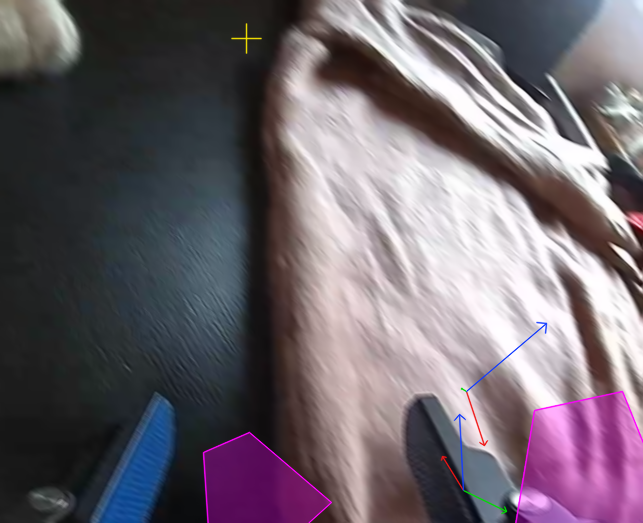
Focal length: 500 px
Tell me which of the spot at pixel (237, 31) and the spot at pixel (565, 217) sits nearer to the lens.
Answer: the spot at pixel (237, 31)
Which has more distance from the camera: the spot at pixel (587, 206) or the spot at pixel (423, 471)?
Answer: the spot at pixel (587, 206)
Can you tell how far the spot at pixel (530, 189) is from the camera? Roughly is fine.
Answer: 35 centimeters
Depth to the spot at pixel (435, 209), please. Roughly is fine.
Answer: 25 centimeters
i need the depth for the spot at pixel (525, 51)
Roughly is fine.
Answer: 111 centimeters
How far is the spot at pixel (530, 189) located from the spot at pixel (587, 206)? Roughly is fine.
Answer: 8 centimeters
